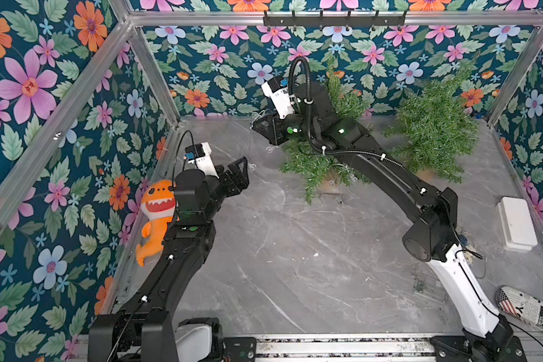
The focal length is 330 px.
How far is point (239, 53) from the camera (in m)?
1.06
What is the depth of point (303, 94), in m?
0.65
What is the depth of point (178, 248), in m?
0.58
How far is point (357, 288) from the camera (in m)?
0.85
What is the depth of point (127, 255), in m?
0.96
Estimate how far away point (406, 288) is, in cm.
85.3
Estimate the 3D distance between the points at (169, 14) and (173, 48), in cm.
12.2
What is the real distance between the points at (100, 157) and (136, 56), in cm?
33.9
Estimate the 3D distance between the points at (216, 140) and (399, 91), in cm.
67.0
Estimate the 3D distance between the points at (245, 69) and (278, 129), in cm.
45.1
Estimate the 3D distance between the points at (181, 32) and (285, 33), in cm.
31.2
